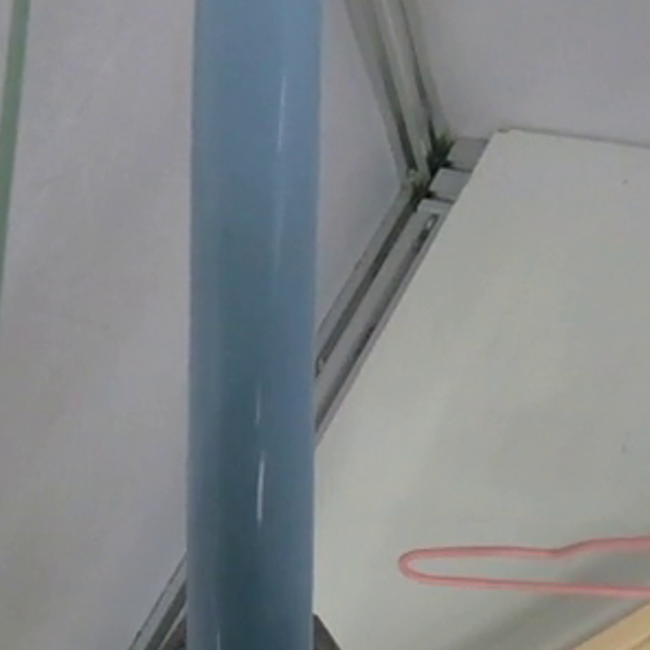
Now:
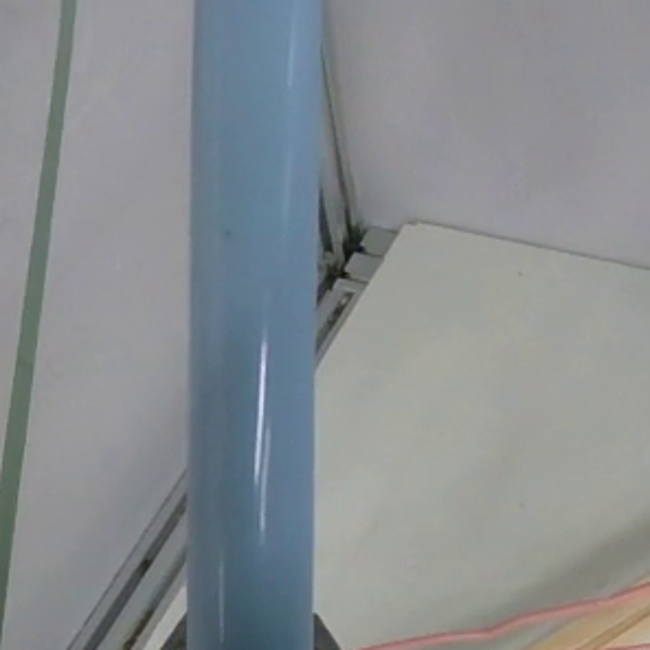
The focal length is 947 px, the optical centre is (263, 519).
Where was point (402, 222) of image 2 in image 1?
[493, 130]
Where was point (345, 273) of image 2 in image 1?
[431, 192]
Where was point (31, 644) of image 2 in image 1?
[111, 611]
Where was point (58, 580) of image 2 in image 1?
[134, 546]
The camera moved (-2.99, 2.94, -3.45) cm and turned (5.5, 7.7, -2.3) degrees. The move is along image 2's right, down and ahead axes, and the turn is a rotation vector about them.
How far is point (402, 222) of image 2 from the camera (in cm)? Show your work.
Match in image 1: (493, 130)
Lens distortion: small
Without the rotation = (493, 130) rotated by (-5.5, -7.7, 2.3) degrees = (369, 247)
Disparity in x = 369 - 402 = -33 px
Pixels from centre = 369 - 263 = 106 px
Depth = (focal length * move right - pixels from centre * move ahead) / disparity = (947 * (-2.99) - 106 * (-3.45)) / (-33) = (-2831.53 - (-365.7)) / (-33) = -2465.83 / (-33) = 74.7 cm
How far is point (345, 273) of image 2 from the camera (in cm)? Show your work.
Match in image 1: (431, 192)
Lens distortion: small
Without the rotation = (431, 192) rotated by (-5.5, -7.7, 2.3) degrees = (310, 299)
Disparity in x = 310 - 345 = -35 px
Pixels from centre = 310 - 263 = 47 px
Depth = (focal length * move right - pixels from centre * move ahead) / disparity = (947 * (-2.99) - 47 * (-3.45)) / (-35) = (-2831.53 - (-162.15)) / (-35) = -2669.38 / (-35) = 76.3 cm
